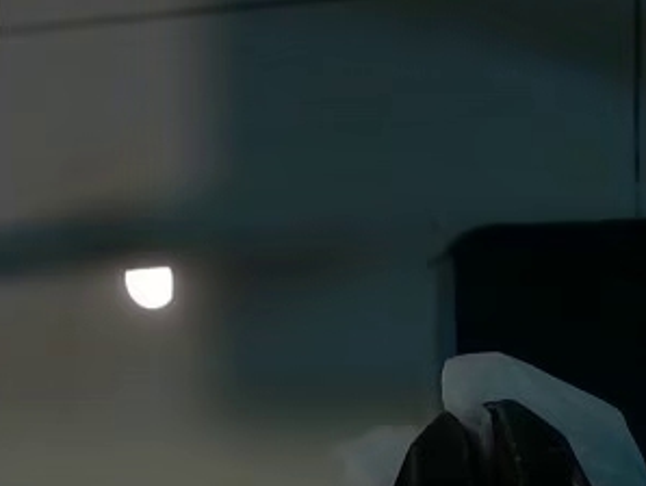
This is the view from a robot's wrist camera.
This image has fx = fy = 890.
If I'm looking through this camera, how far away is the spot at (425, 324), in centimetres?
Estimated at 67.5 centimetres.
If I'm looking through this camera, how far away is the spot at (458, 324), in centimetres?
Estimated at 66.6 centimetres.
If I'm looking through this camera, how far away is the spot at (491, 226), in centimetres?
Estimated at 67.4 centimetres.
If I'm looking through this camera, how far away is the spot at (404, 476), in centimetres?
Estimated at 8.9 centimetres.
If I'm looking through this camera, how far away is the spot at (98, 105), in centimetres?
Estimated at 82.0 centimetres.
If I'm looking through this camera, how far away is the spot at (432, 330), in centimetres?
Estimated at 67.2 centimetres.
